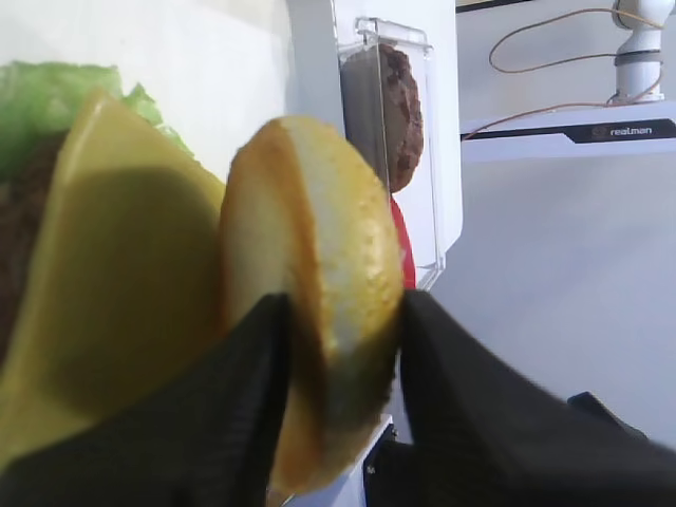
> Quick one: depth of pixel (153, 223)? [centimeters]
Roughly 14.3 cm.
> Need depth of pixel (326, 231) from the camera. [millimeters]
Maybe 107 mm.
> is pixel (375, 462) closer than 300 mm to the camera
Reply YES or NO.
NO
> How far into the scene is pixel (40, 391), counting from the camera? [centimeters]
About 11.2 cm from the camera.
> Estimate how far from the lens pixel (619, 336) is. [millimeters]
It's 1622 mm away.
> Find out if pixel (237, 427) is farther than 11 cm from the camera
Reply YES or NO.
NO
